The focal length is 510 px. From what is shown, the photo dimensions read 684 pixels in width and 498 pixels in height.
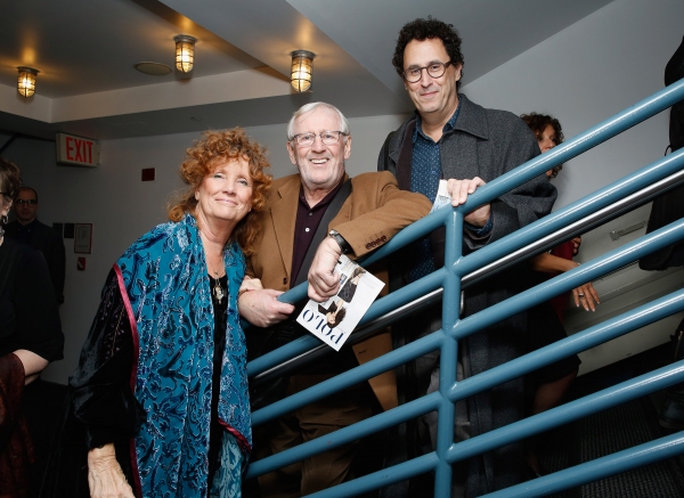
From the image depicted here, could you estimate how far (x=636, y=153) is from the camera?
3170mm

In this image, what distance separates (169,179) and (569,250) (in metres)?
4.14

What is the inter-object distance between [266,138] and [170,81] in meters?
0.96

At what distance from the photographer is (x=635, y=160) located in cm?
318

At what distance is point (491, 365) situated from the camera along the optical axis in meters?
1.59

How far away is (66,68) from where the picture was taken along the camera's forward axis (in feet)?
14.3

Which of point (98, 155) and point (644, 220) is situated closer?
point (644, 220)

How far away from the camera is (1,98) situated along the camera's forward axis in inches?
187

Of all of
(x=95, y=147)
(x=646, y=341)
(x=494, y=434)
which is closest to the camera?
(x=494, y=434)

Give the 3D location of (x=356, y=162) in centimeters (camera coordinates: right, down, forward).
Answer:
(12, -72, 429)

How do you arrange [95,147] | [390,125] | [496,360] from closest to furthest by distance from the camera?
[496,360], [390,125], [95,147]

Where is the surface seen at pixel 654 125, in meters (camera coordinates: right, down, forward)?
(1.91, -0.75, 3.13)

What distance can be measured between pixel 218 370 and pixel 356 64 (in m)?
2.27

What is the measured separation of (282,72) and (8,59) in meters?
2.44

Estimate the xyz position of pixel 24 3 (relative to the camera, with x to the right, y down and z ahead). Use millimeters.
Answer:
(-1949, -1505, 3150)

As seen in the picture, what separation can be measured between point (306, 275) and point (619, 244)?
2.38 metres

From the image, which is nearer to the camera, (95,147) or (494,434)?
(494,434)

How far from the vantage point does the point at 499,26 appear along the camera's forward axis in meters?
3.00

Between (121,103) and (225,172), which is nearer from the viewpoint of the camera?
(225,172)

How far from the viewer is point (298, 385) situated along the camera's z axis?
1795 mm

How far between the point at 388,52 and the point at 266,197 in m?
1.70

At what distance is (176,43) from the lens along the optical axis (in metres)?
3.65

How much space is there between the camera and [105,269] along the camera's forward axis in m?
5.80
